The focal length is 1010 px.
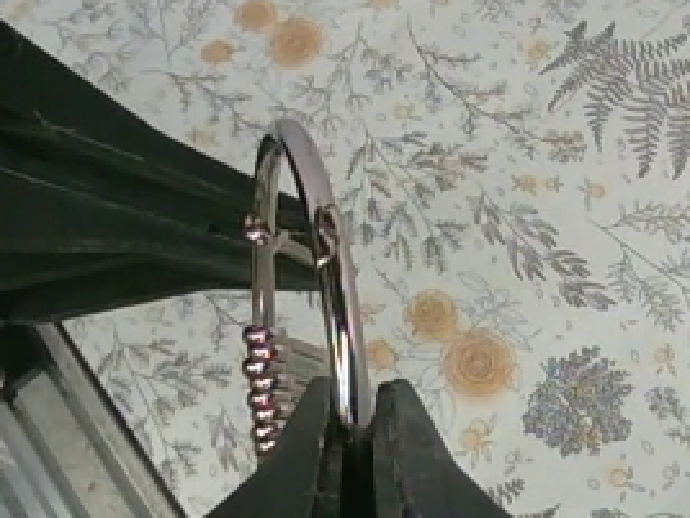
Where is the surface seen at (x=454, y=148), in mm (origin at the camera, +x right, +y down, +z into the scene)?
(69, -69, 630)

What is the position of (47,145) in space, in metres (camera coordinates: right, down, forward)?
(-0.055, -0.021, 0.189)

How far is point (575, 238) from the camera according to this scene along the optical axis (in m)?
0.589

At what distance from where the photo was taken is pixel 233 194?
205 millimetres

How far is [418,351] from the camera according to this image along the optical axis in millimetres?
580

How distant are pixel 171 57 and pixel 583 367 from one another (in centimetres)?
35.5

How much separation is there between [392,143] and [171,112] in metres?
0.157

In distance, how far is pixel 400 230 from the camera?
2.014ft

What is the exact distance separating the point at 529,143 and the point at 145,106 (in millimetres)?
262

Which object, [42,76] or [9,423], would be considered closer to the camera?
[42,76]

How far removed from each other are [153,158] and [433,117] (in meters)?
0.461

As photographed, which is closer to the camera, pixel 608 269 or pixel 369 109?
pixel 608 269

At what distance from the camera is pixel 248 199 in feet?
0.676

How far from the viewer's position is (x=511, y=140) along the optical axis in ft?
2.046

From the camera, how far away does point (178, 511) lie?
1.876ft

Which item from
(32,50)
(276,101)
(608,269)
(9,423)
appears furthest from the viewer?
(276,101)

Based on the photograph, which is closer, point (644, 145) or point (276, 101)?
point (644, 145)

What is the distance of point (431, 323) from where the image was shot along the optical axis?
586 mm

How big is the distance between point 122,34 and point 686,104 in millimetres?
390

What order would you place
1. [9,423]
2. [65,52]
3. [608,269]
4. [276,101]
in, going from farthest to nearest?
[65,52]
[276,101]
[9,423]
[608,269]

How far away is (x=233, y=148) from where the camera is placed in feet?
2.179

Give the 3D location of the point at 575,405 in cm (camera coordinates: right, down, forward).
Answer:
(12.6, 8.0, 54.8)
